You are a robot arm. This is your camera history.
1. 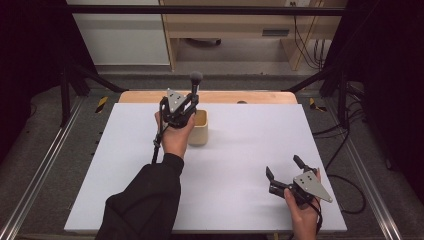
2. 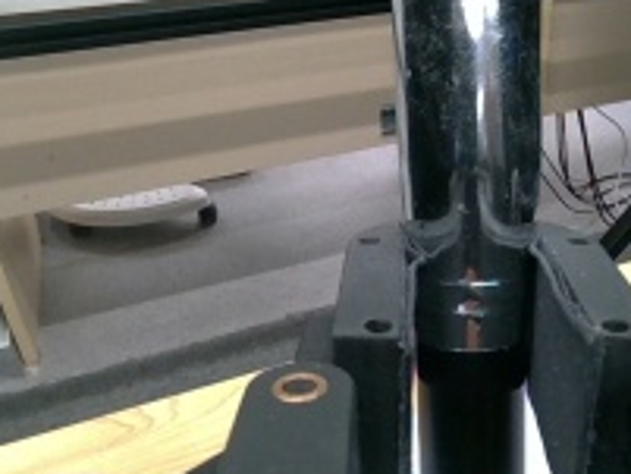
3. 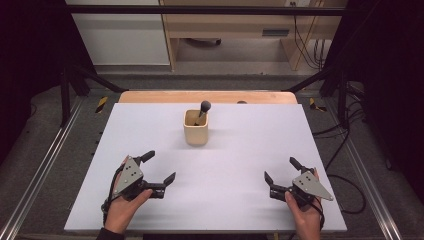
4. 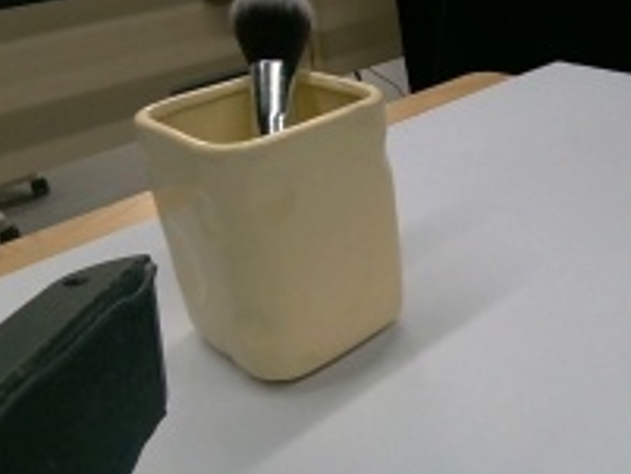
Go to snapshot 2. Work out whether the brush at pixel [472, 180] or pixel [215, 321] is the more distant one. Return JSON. {"result": "pixel [215, 321]"}
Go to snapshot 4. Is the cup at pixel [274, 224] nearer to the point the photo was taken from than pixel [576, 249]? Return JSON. {"result": true}
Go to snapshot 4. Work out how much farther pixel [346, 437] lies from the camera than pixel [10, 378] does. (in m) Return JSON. {"result_m": 0.19}
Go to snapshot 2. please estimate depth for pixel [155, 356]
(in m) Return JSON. {"result_m": 1.45}
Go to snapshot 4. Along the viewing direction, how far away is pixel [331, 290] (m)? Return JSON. {"result_m": 0.28}
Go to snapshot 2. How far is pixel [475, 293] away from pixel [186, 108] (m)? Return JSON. {"result_m": 1.29}
